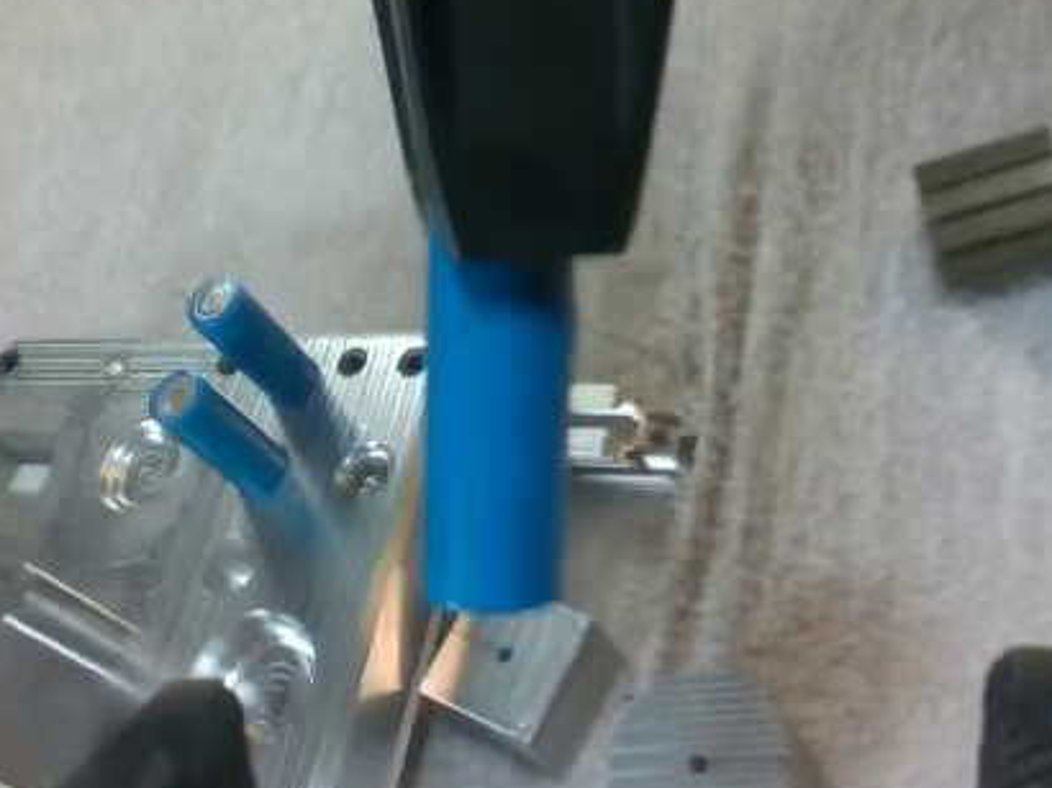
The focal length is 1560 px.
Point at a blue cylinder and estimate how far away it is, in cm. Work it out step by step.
Location: (501, 316)
Edges: (426, 424), (564, 427)
Size in pixels = sqrt((564 - 426)^2 + (427 - 424)^2) = 138 px
True size ≈ 1.6 cm
Distance from the camera = focal length * true size / size in pixels = 1560 * 1.6 / 138 = 18.1 cm
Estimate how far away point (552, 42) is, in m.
0.160
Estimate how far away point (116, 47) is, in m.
0.716
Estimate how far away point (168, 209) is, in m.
0.643
